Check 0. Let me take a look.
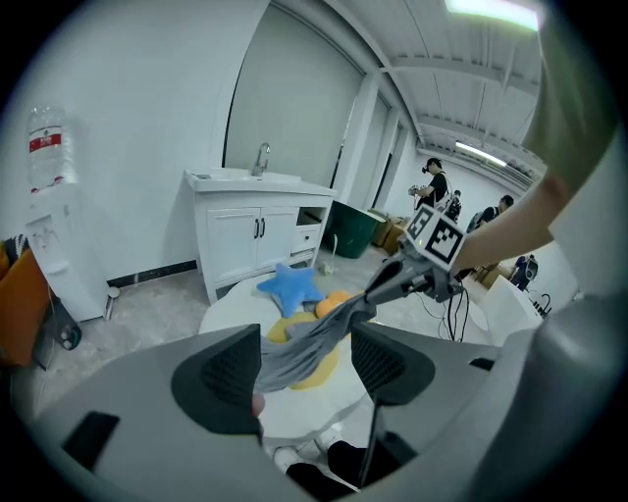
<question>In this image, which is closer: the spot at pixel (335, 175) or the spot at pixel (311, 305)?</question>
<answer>spot at pixel (311, 305)</answer>
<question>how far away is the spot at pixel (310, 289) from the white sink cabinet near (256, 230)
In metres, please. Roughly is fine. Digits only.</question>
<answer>0.5</answer>
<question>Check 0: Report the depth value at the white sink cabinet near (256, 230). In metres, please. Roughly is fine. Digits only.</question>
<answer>0.8</answer>
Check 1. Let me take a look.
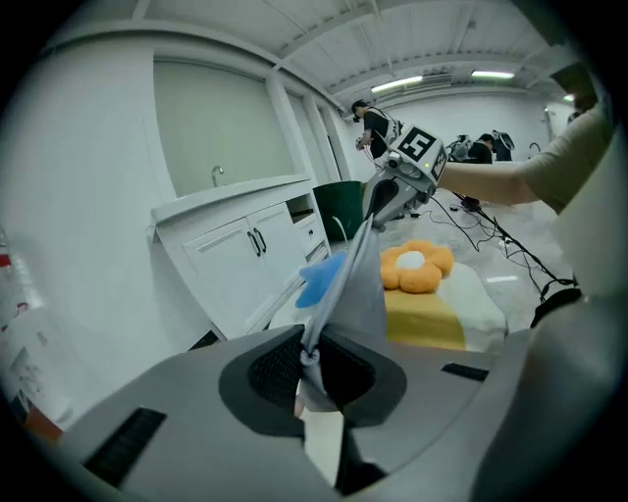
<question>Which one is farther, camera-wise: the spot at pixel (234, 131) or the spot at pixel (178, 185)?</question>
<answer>spot at pixel (234, 131)</answer>
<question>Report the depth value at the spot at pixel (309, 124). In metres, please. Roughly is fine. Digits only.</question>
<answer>2.2</answer>
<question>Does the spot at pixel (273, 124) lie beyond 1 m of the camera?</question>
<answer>Yes</answer>
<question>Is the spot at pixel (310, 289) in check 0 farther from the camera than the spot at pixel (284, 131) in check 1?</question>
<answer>No</answer>
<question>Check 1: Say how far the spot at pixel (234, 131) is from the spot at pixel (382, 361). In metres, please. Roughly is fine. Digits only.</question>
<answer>1.7</answer>
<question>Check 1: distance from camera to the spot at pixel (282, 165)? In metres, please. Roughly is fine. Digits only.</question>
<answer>1.7</answer>
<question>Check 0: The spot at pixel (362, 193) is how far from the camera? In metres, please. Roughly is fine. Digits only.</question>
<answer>2.5</answer>
